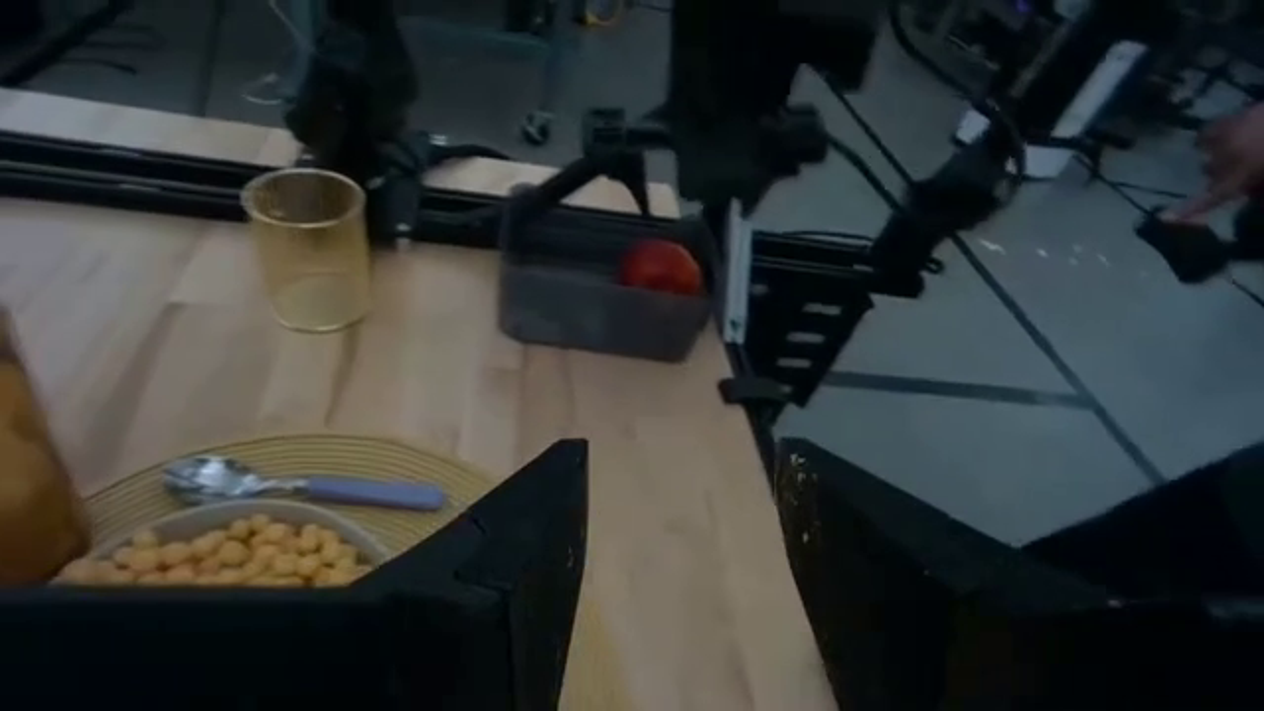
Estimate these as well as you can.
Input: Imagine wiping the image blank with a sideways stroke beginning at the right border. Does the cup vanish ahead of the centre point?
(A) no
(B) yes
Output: (A)
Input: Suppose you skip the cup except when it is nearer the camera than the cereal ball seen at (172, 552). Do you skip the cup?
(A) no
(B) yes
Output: (B)
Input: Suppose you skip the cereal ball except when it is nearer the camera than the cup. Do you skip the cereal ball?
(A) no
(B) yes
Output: (A)
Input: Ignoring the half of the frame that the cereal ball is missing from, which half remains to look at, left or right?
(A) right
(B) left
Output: (B)
